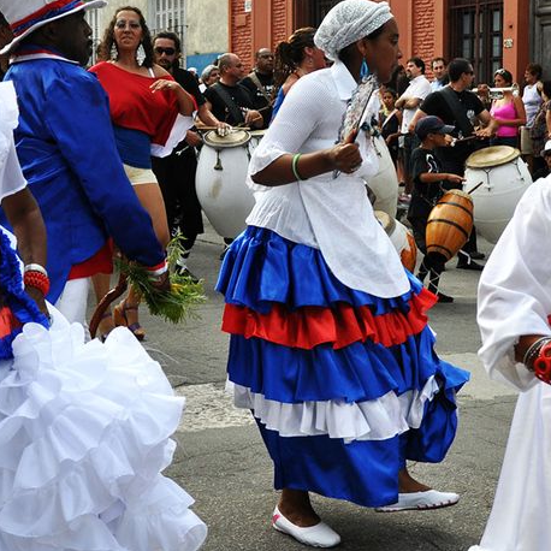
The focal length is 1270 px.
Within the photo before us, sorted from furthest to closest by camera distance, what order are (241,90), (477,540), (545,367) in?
1. (241,90)
2. (477,540)
3. (545,367)

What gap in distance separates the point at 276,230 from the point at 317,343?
46cm

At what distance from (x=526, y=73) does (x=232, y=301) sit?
47.5 feet

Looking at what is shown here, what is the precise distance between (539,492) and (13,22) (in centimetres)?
275

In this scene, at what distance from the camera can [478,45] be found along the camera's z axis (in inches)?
802

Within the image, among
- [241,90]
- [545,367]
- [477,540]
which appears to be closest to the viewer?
[545,367]

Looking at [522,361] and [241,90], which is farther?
[241,90]

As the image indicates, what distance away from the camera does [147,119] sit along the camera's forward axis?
8019 millimetres

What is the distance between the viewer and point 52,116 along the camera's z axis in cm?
454

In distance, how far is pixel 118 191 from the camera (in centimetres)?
454

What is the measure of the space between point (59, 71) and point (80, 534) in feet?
6.54

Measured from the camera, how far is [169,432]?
3.29 meters

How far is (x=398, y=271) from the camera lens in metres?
4.60

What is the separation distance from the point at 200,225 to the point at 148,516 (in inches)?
349

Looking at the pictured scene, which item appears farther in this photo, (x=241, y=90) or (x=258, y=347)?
(x=241, y=90)

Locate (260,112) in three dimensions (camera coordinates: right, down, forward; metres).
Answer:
(-0.15, -1.59, 12.42)

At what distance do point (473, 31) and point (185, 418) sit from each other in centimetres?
1543

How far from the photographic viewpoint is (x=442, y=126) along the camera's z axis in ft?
35.5

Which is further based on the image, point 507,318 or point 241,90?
point 241,90

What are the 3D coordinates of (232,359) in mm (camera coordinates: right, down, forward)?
(-156, 306, 4647)

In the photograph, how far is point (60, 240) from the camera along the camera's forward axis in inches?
187

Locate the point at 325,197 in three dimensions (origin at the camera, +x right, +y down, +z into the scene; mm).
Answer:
(178, -277, 4540)

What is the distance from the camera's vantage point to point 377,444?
14.5 feet
